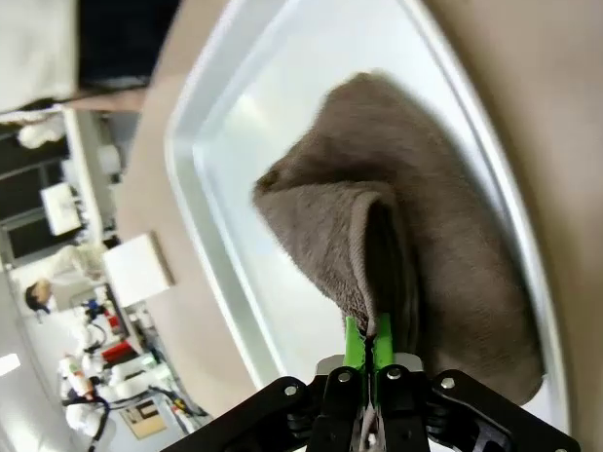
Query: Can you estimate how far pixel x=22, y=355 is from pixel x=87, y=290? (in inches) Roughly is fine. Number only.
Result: 61
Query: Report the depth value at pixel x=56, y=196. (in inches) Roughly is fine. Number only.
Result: 163
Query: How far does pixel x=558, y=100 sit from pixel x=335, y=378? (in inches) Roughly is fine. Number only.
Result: 5
